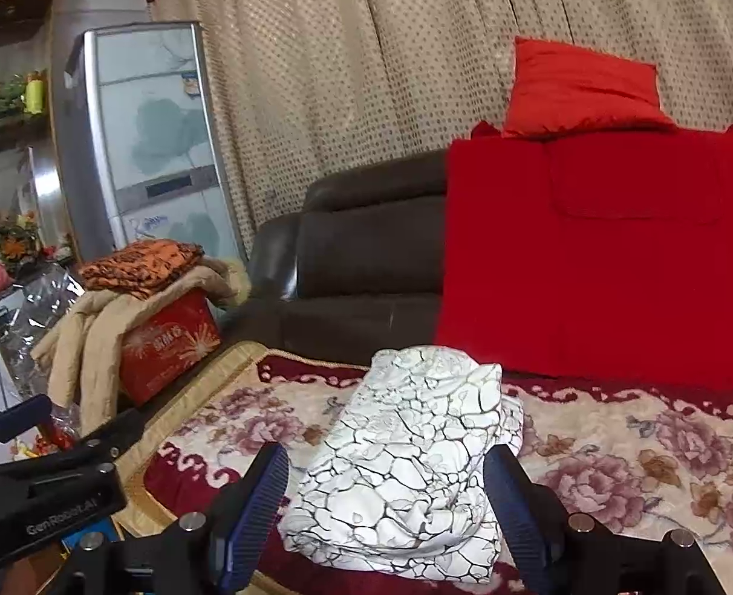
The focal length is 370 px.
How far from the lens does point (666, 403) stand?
1.335 ft

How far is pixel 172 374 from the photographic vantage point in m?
0.77

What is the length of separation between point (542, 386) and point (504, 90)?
0.78 m

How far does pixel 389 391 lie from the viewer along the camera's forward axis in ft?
1.57

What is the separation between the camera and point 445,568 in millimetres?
278

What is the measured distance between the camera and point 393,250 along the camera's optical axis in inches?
34.19

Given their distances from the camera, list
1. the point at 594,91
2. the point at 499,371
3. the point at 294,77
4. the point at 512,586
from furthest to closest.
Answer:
the point at 294,77 > the point at 594,91 > the point at 499,371 > the point at 512,586

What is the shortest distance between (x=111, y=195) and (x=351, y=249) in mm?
818

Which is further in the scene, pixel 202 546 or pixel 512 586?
pixel 512 586

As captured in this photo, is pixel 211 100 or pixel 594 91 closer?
pixel 594 91

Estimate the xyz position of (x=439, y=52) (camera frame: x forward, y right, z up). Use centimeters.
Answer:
(89.7, 20.1, 72.7)

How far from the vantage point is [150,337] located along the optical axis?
2.390 ft

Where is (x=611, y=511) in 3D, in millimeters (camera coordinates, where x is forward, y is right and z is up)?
(277, 260, -217)

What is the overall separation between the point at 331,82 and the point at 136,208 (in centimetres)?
74.5

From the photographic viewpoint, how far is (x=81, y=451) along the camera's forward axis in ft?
0.39

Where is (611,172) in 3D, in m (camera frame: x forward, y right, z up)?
(0.610, 0.491, 0.275)

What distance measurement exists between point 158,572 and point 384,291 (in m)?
0.82

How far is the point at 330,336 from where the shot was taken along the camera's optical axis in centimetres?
89.2

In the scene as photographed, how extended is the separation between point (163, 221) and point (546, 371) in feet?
3.97

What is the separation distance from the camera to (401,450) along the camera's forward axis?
1.163 ft

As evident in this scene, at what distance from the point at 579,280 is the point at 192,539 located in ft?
2.33

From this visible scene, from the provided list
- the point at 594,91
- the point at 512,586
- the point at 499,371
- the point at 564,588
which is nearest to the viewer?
the point at 564,588

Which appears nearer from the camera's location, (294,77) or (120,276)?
(120,276)
